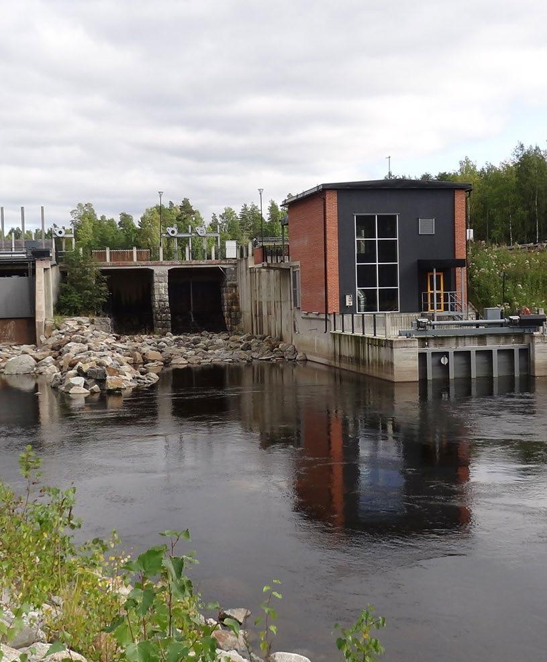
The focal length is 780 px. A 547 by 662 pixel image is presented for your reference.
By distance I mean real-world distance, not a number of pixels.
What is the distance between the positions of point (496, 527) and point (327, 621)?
4576 millimetres

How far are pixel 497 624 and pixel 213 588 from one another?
12.5 feet

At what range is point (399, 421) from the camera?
23.1 meters

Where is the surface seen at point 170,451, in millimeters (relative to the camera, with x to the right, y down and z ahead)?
(-2622, 3048, 19875)

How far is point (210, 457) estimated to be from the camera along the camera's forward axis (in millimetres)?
19125

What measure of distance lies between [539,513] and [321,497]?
4.04 meters

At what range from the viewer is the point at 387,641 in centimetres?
923

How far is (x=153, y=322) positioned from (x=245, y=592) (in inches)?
1937

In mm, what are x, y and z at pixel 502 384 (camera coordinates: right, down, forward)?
(8729, 2048, 29875)

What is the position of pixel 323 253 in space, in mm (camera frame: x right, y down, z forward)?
(2417, -3757, 38125)

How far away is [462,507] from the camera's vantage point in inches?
564

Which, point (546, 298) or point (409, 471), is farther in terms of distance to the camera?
point (546, 298)

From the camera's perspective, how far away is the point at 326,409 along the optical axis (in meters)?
25.9

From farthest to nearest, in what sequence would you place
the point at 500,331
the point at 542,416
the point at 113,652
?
the point at 500,331, the point at 542,416, the point at 113,652

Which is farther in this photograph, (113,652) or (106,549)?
(106,549)

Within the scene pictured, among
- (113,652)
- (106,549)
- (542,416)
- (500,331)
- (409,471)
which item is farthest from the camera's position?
(500,331)

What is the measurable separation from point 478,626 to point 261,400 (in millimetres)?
19341

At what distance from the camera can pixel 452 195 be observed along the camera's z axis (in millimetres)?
38812

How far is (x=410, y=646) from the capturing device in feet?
29.8

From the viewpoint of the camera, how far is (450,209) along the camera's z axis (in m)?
38.9

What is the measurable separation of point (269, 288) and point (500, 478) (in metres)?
33.3

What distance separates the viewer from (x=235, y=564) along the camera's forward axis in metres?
11.8
